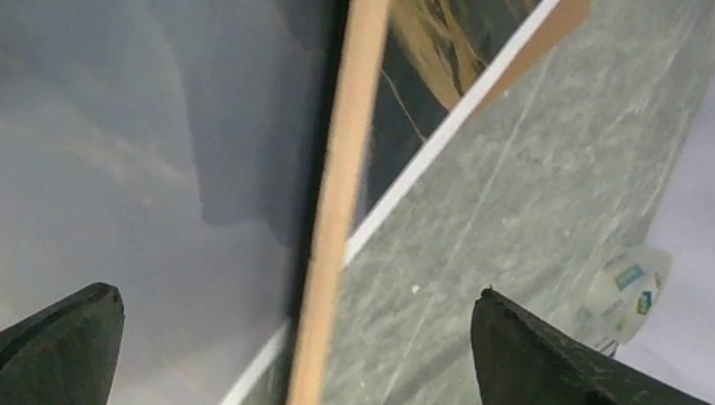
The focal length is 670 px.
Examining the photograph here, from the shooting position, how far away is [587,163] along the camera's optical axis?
0.56 m

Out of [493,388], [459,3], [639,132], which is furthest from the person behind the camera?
[639,132]

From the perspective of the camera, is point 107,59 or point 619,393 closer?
point 619,393

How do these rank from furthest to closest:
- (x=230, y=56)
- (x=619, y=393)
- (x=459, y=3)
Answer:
(x=459, y=3) → (x=230, y=56) → (x=619, y=393)

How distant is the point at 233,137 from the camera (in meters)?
0.25

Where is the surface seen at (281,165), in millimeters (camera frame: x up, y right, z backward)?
(15, -32, -280)

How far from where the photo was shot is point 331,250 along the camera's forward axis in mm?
287

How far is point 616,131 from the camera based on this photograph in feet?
1.91

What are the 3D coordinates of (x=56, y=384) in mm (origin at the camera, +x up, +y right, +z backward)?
(-31, -51, -109)

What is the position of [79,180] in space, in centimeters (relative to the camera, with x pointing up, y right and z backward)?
(0.7, -9.0, -21.2)

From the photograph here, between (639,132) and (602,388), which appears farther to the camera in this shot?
(639,132)

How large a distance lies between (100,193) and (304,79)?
94 millimetres

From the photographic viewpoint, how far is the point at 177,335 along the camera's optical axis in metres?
0.27

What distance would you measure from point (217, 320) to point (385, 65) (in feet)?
0.44

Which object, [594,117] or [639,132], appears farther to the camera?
[639,132]

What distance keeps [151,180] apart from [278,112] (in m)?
0.06

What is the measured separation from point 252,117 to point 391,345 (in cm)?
22.5

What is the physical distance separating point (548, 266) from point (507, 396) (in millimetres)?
494

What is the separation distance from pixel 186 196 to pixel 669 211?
2.427 ft

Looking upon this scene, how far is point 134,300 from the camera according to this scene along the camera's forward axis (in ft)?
0.82

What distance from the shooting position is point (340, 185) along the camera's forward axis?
27.5cm

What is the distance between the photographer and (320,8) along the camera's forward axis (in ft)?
0.86

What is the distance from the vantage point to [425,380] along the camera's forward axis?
500 mm
